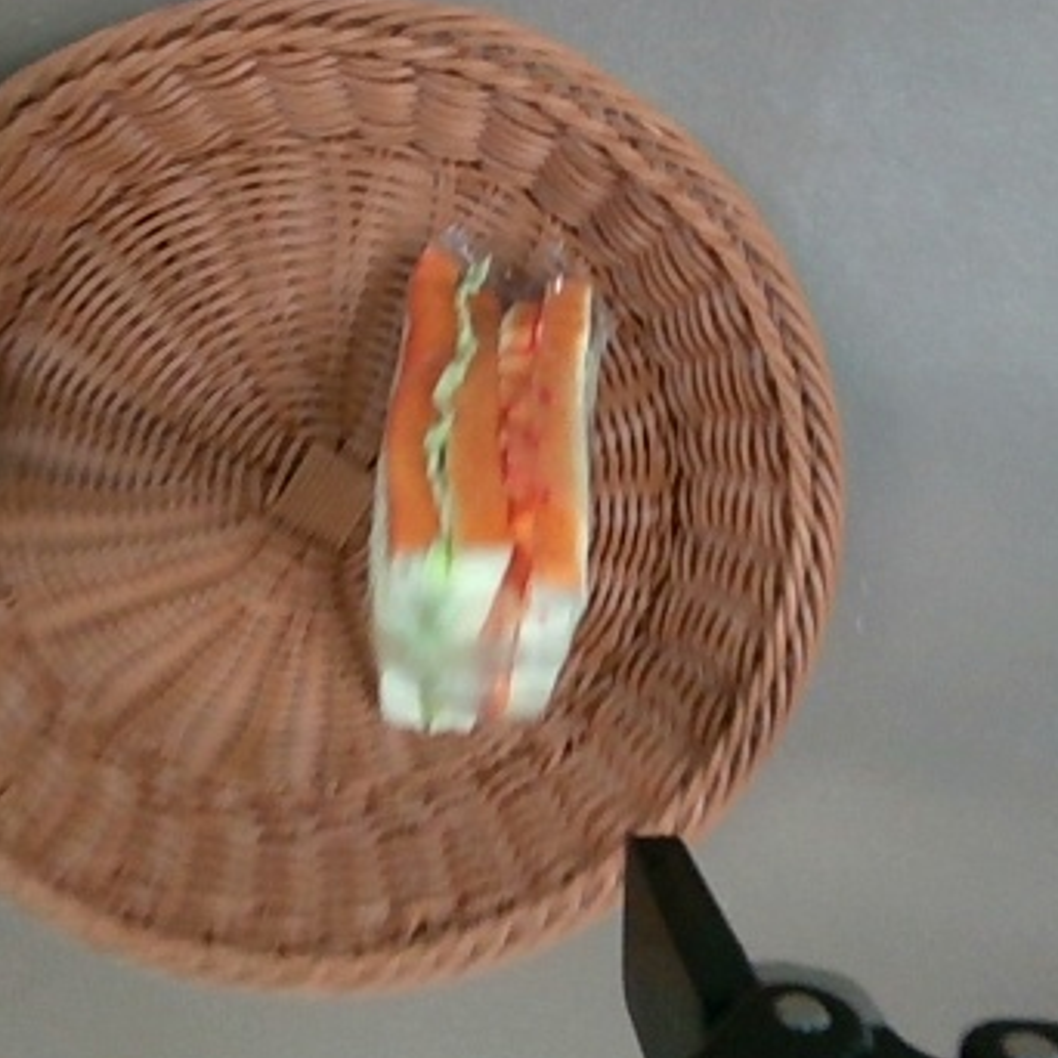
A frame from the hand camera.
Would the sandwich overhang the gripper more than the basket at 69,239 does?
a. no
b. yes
a
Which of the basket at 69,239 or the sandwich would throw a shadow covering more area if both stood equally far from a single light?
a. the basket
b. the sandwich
a
